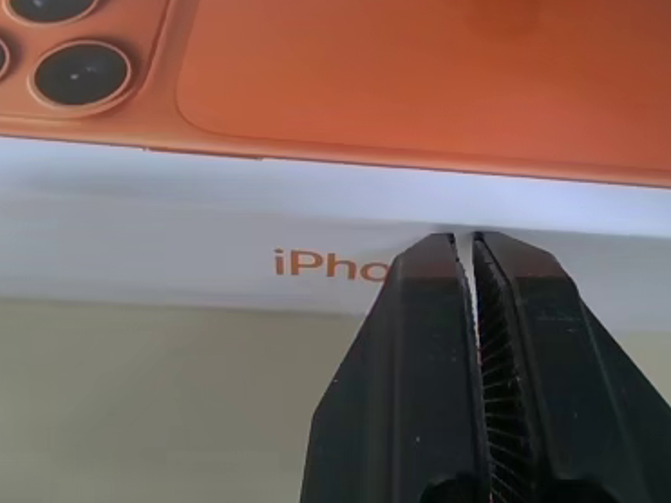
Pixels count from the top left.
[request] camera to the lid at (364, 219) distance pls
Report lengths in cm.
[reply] 9.9 cm
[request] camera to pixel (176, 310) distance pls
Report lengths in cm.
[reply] 13.5 cm
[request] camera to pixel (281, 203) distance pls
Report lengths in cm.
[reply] 10.1 cm
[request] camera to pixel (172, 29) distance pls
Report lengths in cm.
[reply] 11.9 cm
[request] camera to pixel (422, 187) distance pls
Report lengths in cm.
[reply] 10.1 cm
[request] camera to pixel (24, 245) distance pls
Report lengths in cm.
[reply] 11.4 cm
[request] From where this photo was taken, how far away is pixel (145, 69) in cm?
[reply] 11.4 cm
